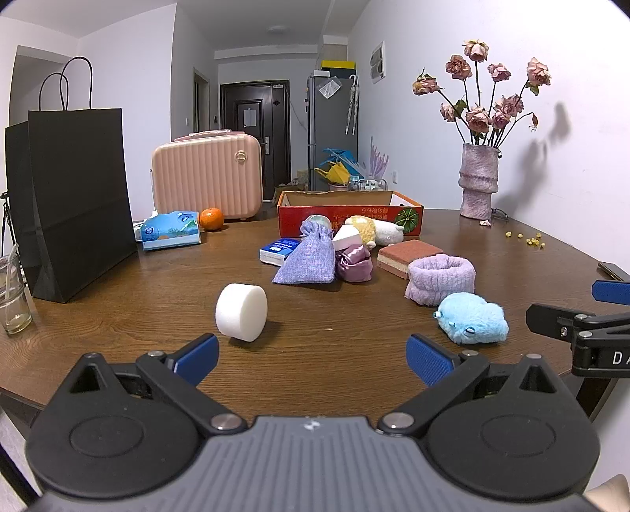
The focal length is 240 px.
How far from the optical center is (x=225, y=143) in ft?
1.560

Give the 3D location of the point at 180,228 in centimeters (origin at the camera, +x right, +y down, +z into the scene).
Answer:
(-26.9, -7.4, 43.6)

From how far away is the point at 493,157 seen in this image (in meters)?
0.514

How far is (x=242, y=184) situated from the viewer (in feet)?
1.714

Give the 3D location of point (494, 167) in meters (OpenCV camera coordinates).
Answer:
(0.523, -0.283, 0.525)

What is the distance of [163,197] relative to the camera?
0.496 m

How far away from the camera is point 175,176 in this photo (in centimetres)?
48.0

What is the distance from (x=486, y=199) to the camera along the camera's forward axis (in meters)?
0.574

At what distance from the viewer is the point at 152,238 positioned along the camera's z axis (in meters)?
0.423

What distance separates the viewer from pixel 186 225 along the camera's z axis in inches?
17.30

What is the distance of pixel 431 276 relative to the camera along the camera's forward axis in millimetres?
241

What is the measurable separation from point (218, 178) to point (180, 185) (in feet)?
0.313

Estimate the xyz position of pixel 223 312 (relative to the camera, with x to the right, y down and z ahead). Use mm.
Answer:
(-77, 40, 194)
